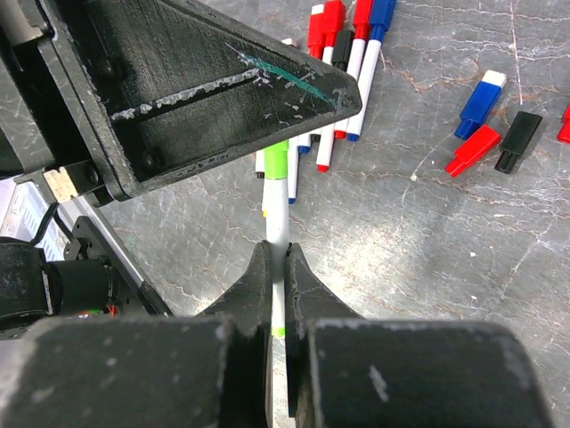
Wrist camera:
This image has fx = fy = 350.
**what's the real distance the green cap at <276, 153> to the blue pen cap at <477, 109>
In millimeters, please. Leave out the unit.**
143

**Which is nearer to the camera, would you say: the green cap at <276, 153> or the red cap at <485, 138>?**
green cap

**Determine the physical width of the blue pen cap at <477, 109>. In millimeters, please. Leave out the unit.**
14

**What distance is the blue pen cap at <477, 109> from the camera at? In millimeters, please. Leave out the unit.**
203

